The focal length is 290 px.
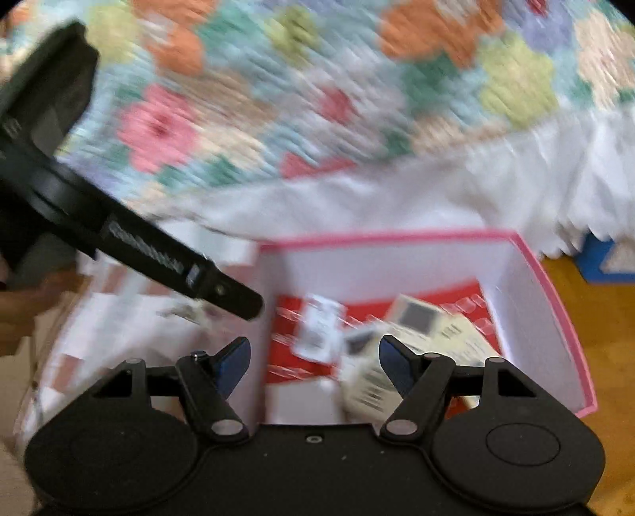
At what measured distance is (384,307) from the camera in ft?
1.09

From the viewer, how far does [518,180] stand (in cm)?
28.9

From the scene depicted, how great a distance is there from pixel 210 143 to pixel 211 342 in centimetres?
27.9

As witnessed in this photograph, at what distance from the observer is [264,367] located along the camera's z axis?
27.8cm

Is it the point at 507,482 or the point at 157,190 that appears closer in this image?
the point at 507,482

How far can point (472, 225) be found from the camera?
0.35m

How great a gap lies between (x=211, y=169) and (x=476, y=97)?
1.204 feet

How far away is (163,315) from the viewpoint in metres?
0.39

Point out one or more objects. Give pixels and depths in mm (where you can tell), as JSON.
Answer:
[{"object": "remotes", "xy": [420, 322], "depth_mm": 283}, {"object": "blue box", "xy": [603, 258]}]

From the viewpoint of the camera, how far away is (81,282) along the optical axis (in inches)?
19.07

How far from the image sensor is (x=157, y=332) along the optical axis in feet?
1.22

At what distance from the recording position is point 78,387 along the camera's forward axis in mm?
315

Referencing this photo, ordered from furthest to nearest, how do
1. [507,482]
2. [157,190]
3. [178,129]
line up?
[157,190]
[178,129]
[507,482]

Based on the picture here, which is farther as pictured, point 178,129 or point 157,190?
point 157,190

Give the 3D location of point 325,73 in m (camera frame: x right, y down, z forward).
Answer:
(0.011, -0.199, 0.243)

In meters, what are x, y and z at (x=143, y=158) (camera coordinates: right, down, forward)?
(-0.284, -0.194, 0.406)

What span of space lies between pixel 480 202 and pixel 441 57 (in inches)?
7.48

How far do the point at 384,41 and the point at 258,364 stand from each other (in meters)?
0.33
